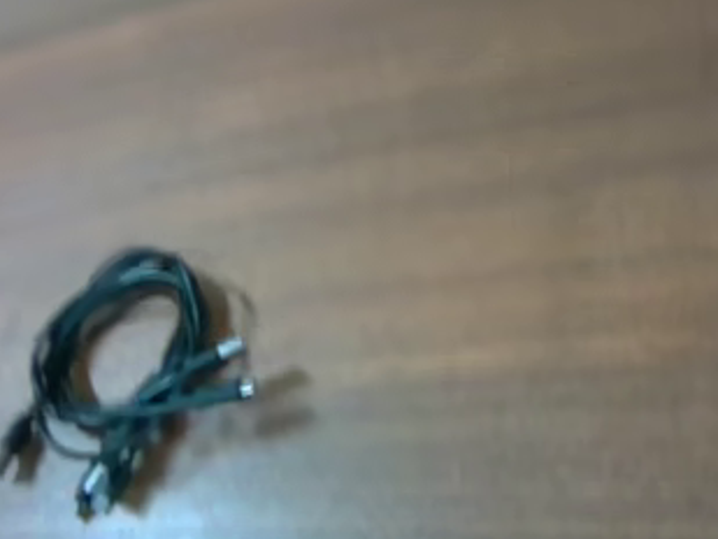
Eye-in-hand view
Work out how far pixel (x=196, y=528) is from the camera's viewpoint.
It's roughly 336 mm from the lens.
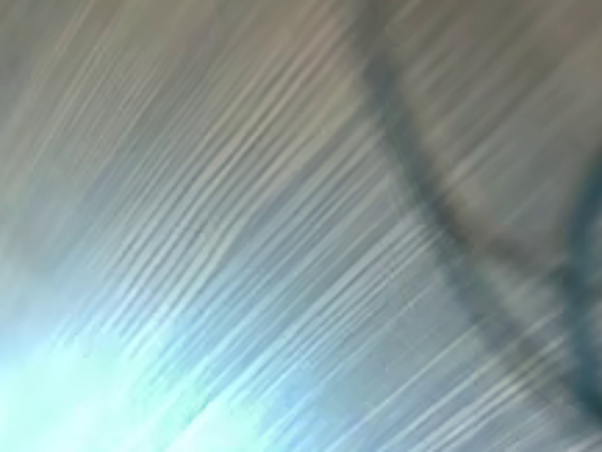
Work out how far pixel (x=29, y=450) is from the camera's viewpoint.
It's roughly 335 mm from the lens.
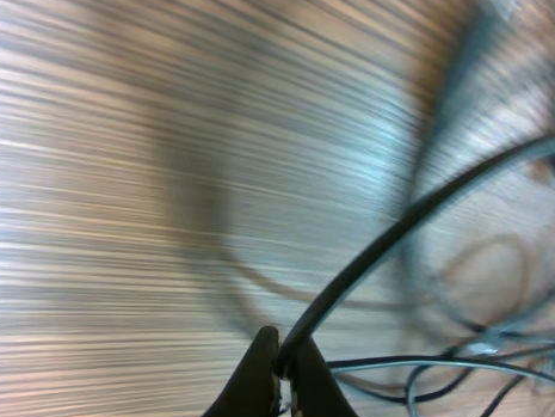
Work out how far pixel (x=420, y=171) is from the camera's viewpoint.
It's roughly 123 mm from the lens.
